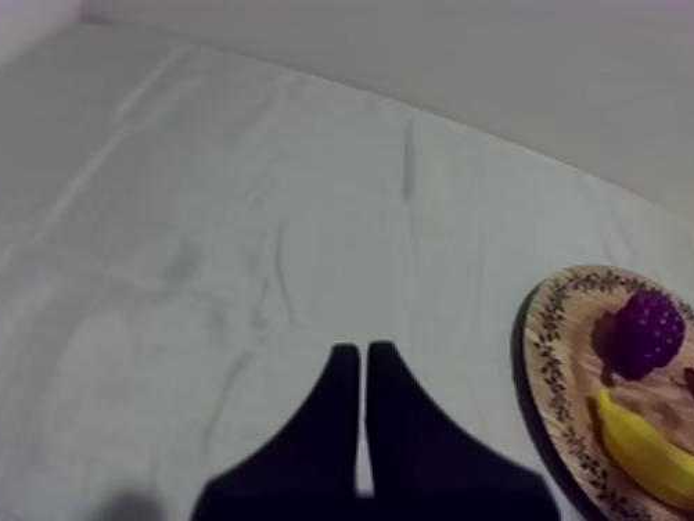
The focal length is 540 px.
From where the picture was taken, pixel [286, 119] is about 55.5 centimetres away.
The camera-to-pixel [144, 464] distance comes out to 27.0 centimetres.
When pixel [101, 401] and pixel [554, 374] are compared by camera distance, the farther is pixel [554, 374].
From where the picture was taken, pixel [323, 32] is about 62.2 centimetres away.
